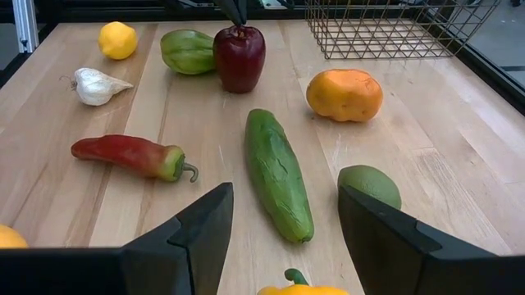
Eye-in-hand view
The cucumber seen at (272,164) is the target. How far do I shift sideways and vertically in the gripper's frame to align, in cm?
left: 0.4 cm, down: 4.4 cm
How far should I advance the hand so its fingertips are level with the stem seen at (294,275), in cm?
4.5 cm
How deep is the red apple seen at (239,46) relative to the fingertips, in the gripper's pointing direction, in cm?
25.3 cm
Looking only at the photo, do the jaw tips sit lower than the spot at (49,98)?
yep
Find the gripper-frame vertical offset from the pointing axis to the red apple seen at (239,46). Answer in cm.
up: 5.9 cm
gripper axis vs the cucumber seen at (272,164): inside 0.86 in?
nope
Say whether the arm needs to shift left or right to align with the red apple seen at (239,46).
left
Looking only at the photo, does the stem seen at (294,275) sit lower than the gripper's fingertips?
yep
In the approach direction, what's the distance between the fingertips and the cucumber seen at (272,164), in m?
0.131 m
